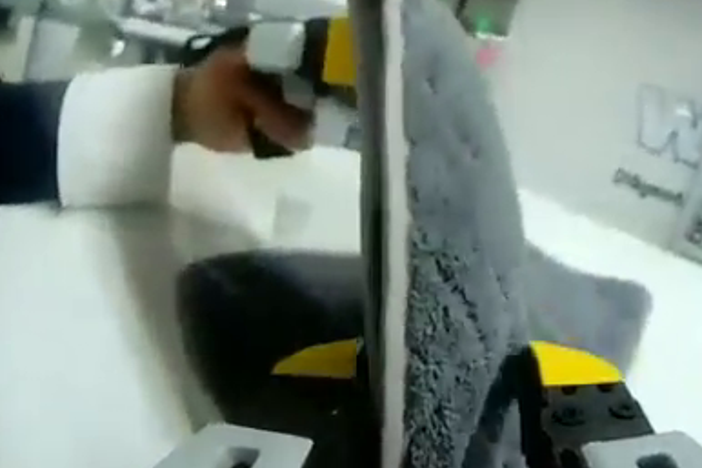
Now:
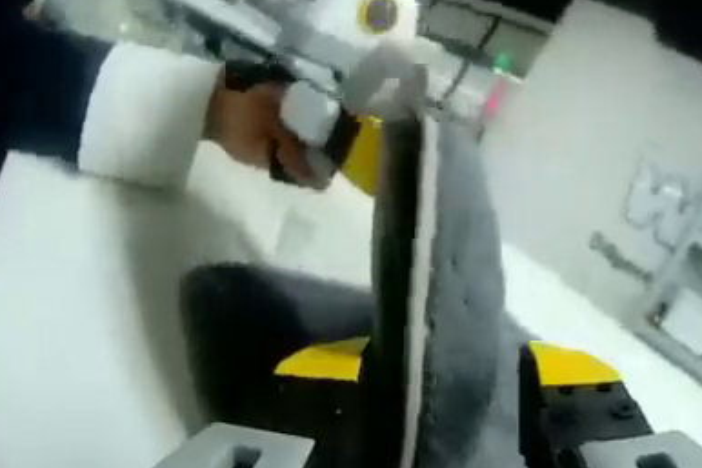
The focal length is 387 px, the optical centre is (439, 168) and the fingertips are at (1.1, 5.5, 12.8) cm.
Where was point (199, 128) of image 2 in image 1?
[167, 129]
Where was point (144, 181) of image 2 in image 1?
[126, 200]
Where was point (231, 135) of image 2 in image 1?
[202, 122]
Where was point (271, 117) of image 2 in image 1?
[239, 81]
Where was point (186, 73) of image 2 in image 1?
[143, 81]
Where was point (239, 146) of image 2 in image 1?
[213, 133]
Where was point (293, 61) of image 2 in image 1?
[247, 17]
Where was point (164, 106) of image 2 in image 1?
[129, 119]
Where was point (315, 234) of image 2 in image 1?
[310, 215]
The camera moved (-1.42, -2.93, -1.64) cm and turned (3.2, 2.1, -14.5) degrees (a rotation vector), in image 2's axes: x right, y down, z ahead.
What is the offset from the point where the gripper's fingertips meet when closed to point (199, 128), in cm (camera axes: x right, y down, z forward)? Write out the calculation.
Match in image 1: (167, 129)
Lens distortion: too large to triangulate
Estimated depth ≈ 23.3 cm
Right of the camera ≈ -16.9 cm
Down from the camera ≈ -2.8 cm
From the fingertips = (right, down, depth) − fingertips = (-16.9, -2.8, 23.3) − (1.1, 5.5, 12.8) = (-18.0, -8.3, 10.5) cm
Between the fingers? no
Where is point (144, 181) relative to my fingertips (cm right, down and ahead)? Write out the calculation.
Match in image 1: (126, 200)
Lens distortion: too large to triangulate
Estimated depth ≈ 21.4 cm
Right of the camera ≈ -20.8 cm
Down from the camera ≈ 0.9 cm
From the fingertips = (right, down, depth) − fingertips = (-20.8, 0.9, 21.4) − (1.1, 5.5, 12.8) = (-21.9, -4.6, 8.6) cm
Between the fingers? no
